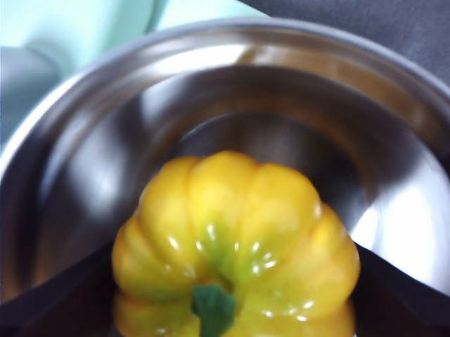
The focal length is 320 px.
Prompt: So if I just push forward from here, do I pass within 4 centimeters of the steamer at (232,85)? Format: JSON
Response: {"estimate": false}

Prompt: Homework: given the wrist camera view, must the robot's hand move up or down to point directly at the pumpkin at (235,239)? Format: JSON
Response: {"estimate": "up"}

